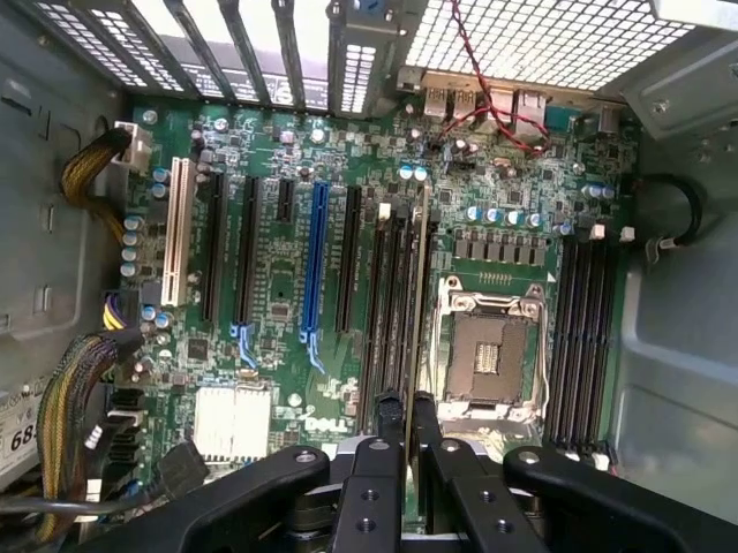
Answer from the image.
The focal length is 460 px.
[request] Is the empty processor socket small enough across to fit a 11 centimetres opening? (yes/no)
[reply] yes
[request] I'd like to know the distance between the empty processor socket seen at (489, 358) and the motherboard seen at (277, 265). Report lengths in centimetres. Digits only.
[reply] 14.8
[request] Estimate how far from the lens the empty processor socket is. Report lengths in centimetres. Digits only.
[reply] 29.4
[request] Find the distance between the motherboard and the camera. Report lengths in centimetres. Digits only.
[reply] 28.1
